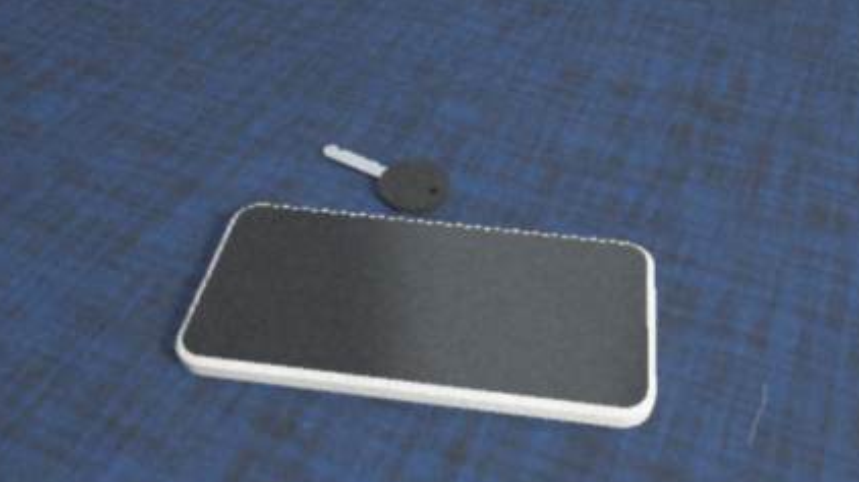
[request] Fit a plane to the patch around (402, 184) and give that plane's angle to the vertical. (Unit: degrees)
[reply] Approx. 90 deg.
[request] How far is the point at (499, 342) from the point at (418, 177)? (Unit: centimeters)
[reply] Approx. 8.5 cm.
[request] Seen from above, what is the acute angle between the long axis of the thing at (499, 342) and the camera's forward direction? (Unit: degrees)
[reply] Approx. 79 deg.
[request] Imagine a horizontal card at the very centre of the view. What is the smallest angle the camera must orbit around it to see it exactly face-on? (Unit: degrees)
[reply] Approx. 44 deg.
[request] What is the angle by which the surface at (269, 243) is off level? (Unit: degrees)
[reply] Approx. 0 deg.
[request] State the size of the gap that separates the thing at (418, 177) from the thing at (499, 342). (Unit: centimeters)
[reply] Approx. 0.9 cm.
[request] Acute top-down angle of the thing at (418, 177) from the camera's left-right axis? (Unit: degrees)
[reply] Approx. 16 deg.
